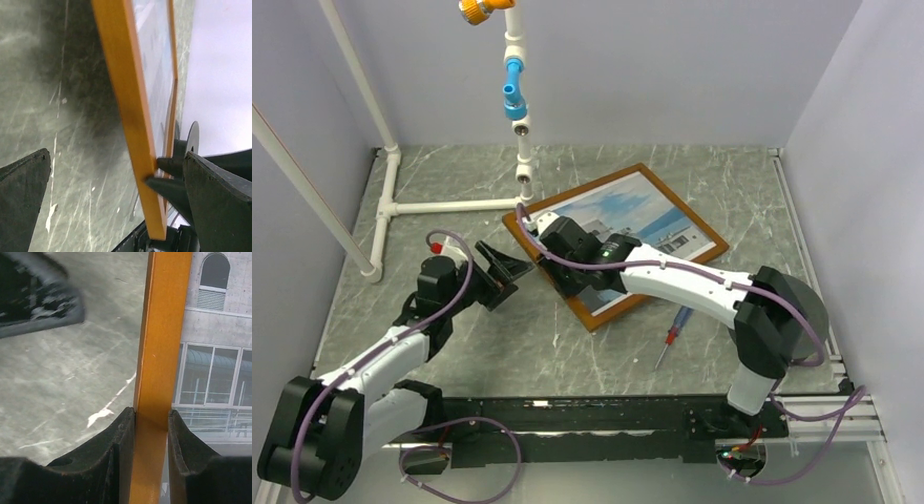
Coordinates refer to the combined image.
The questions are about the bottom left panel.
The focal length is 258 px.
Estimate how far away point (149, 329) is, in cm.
13.1
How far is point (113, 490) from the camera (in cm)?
8.6
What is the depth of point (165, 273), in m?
0.126
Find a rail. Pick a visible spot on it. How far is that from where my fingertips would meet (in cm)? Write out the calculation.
Where the fingertips would meet: at (151, 413), depth ≈ 14.9 cm
Rail: at (163, 328), depth ≈ 13.2 cm
Forward = object depth - fingertip depth = 13.2 - 14.9 = -1.7 cm
Right of the fingertips ≈ 0.7 cm
Down from the fingertips ≈ -4.5 cm
Distance = √(forward² + right² + down²) = √((-1.7)² + 0.7² + (-4.5)²) = 4.9 cm
